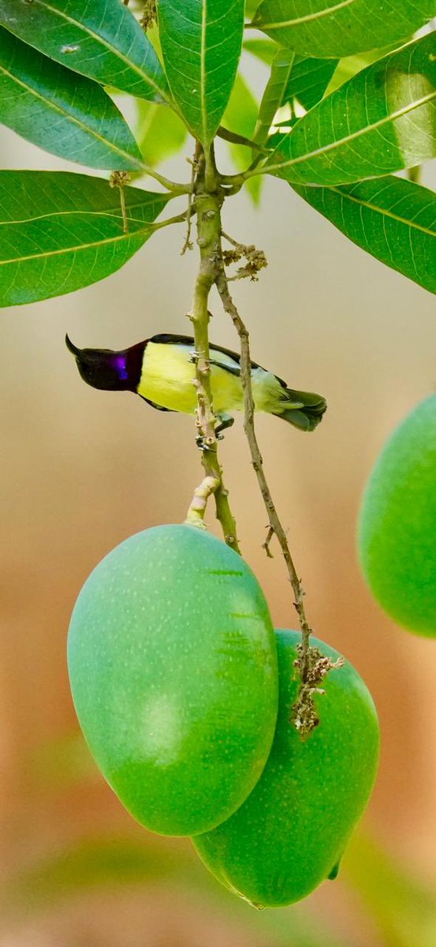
distance between the tree branch seen at (270, 502) and the green mango seen at (176, 675):
6.2 cm
the tree branch seen at (270, 502) depth from viewpoint:
40.4 cm
the green mango seen at (176, 675) camera depth:
37.3 cm
the point at (402, 587)-the point at (134, 735) closer to camera:
The point at (134, 735)
3D dist the point at (93, 24) to the point at (373, 161):
9.5 cm
depth of the point at (93, 24):
41.6 cm
